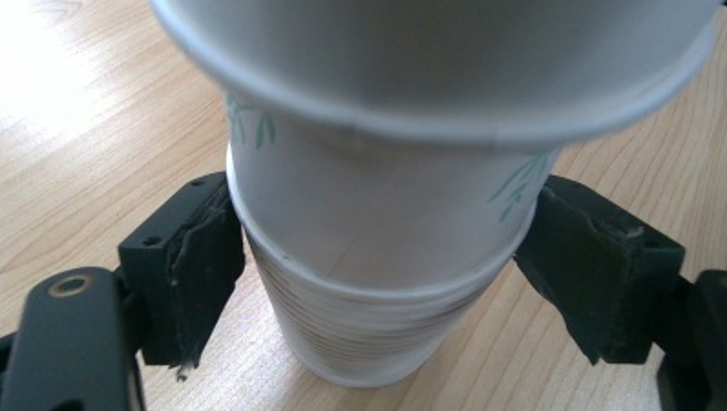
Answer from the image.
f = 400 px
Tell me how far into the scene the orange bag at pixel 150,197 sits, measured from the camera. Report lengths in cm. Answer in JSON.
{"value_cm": null}
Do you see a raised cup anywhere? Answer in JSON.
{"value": true}
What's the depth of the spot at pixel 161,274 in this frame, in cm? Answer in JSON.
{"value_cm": 6.9}
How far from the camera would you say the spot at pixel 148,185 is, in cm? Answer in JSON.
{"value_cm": 20.0}
